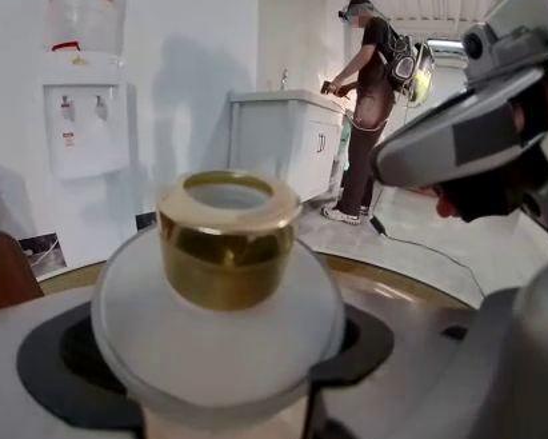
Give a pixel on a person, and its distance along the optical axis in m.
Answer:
(374,120), 1.140 m

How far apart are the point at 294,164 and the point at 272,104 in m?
0.358

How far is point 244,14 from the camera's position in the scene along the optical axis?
949mm

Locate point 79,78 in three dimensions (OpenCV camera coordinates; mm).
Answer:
(-559, -414, 317)

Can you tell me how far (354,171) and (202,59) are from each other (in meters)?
1.207

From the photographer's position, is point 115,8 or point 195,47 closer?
point 115,8

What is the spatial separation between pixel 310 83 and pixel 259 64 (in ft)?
2.862

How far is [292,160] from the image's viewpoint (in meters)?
1.094

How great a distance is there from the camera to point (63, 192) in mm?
420

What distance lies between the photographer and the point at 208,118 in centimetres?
108.2

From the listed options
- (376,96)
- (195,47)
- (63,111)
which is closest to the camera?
(63,111)

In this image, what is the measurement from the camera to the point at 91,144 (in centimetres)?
44.6

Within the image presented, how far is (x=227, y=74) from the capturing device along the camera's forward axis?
3.449 ft

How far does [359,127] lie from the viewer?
120.8 centimetres

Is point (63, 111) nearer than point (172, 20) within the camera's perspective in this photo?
Yes

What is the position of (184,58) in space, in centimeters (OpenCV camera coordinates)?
(-43.9, -87.9, 79.8)

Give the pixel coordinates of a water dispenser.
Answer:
(83, 107)

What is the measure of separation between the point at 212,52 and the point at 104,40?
69.7cm

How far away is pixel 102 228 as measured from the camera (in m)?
0.576
